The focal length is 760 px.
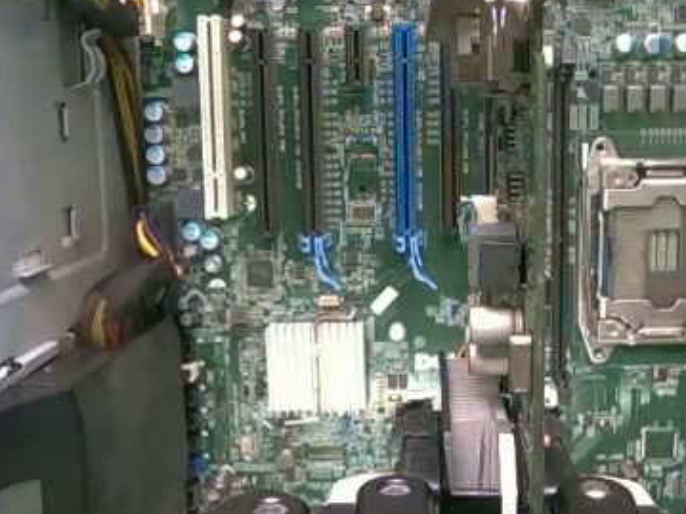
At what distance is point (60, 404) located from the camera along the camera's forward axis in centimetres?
23.8

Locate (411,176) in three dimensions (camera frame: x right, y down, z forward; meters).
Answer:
(0.030, -0.035, 0.328)

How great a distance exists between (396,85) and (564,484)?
0.234 metres

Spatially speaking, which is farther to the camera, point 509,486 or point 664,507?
point 664,507

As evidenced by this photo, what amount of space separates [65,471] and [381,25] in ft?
0.685

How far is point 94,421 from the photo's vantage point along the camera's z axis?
0.826 ft

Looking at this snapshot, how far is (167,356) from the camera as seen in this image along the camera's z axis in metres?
0.323

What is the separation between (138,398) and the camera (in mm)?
292

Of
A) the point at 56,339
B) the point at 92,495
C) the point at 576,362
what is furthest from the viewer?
the point at 576,362

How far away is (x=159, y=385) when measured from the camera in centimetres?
31.3

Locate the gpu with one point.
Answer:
[486,127]

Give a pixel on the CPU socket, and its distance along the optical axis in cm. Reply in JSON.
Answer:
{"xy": [664, 245], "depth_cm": 32.3}

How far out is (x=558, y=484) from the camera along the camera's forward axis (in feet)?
0.376

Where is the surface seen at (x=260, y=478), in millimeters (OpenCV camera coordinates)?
(-37, 102, 362)

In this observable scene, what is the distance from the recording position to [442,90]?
0.322 m

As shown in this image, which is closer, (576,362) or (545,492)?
(545,492)

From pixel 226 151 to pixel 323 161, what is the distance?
4.2cm

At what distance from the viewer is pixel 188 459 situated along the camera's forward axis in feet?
1.164

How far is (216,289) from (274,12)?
4.93 inches
